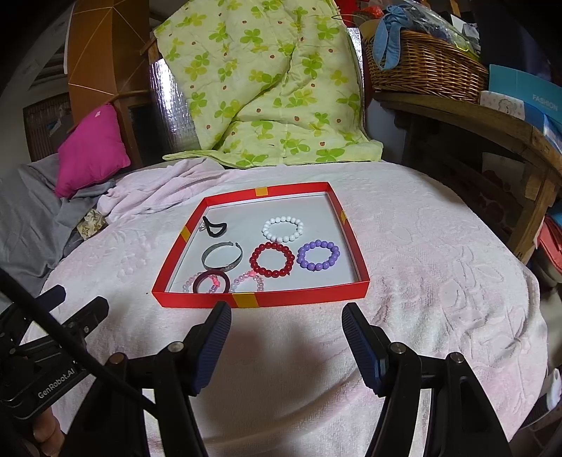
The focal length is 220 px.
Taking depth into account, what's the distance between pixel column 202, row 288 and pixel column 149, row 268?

140 mm

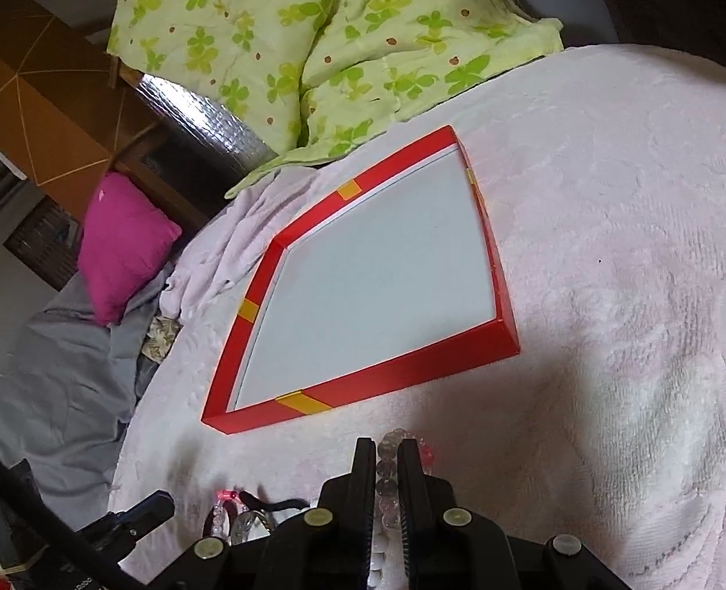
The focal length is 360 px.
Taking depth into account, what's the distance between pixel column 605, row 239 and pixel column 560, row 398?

104 mm

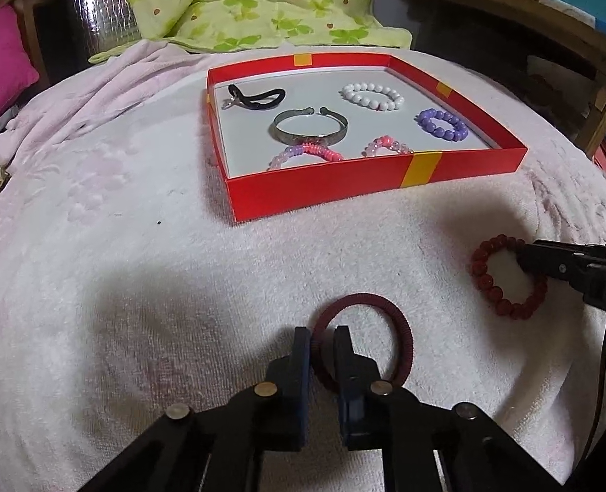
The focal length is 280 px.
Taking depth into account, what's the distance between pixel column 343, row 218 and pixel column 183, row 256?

98 mm

